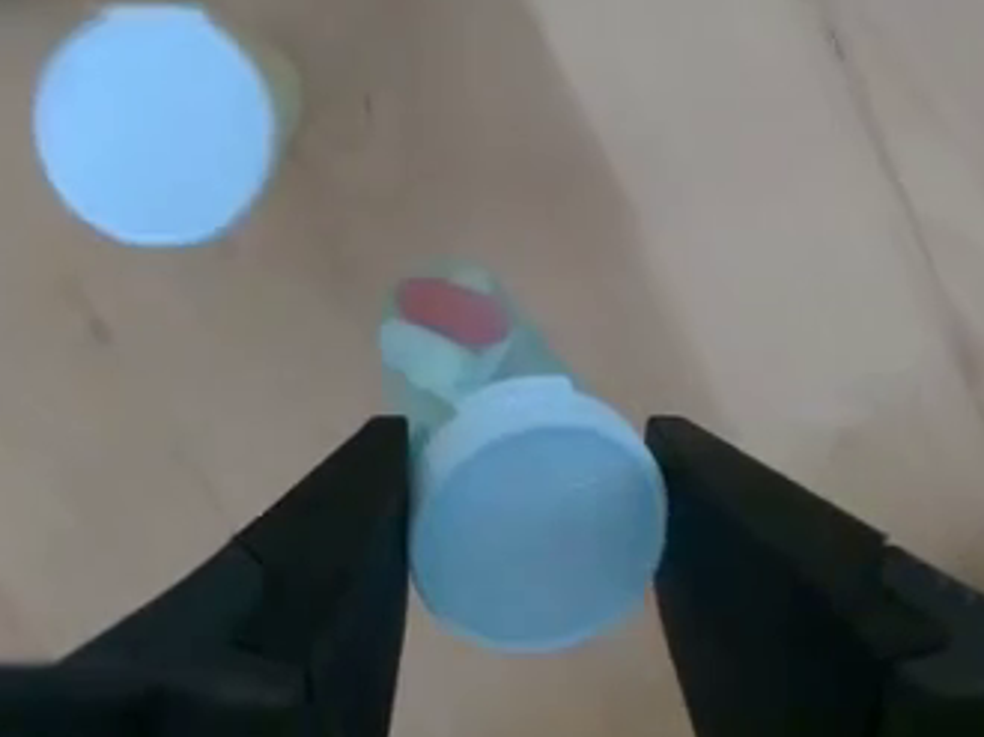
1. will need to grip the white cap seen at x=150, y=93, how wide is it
Close to 2.6 centimetres.
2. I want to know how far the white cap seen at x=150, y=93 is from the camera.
That's 10.4 centimetres.
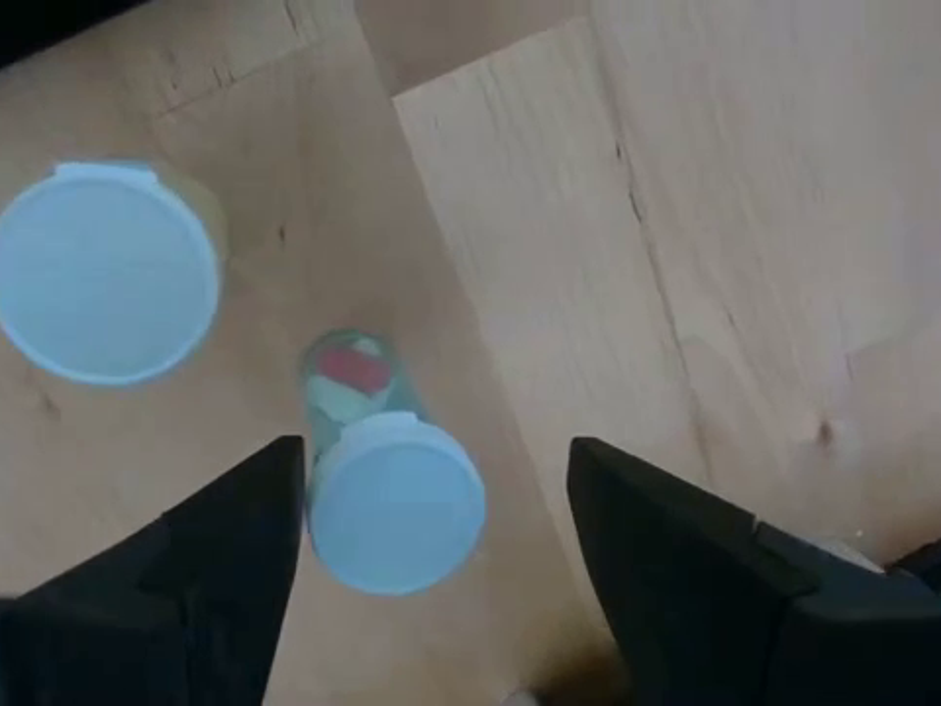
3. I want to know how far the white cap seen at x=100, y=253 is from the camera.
That's 7.1 centimetres.
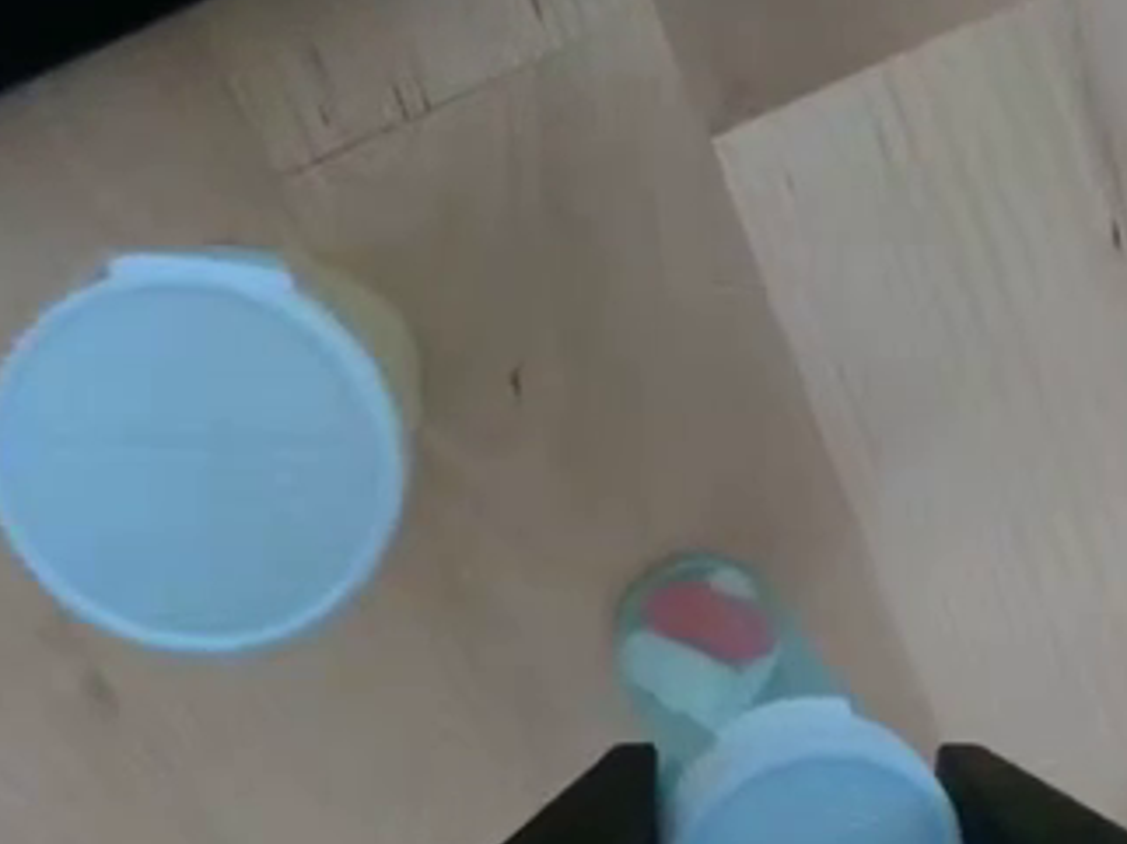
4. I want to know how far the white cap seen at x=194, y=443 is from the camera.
That's 7.2 centimetres.
